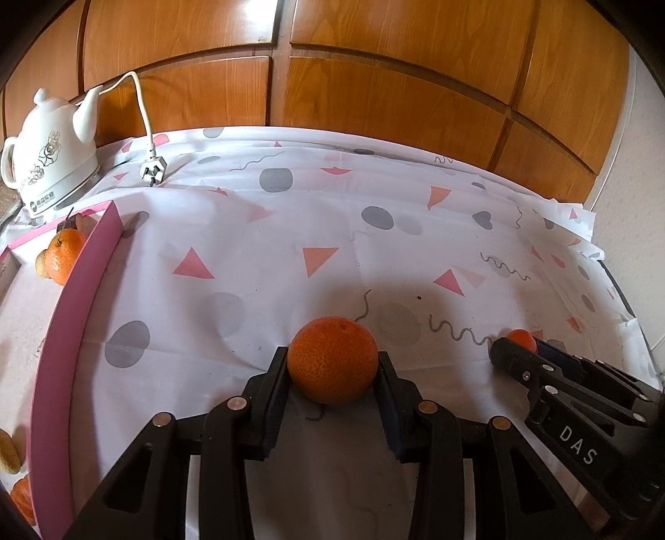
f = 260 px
<question>Would shifting the large orange at (332, 366) a little to the left in the picture bring it closer to the loose plug there?</question>
<answer>yes</answer>
<question>From the camera's viewpoint, would 'go left of the loose plug' be a good hint for finding the red fruit at (522, 340)?</question>
<answer>no</answer>
<question>If a pointer landed on the large orange at (332, 366) when it was meant for the red fruit at (522, 340), which direction would correct it, left or right?</question>
<answer>right</answer>
<question>Scanning upward from the bottom edge of the image, which of the large orange at (332, 366) or the loose plug do you hit first?</question>
<answer>the large orange</answer>
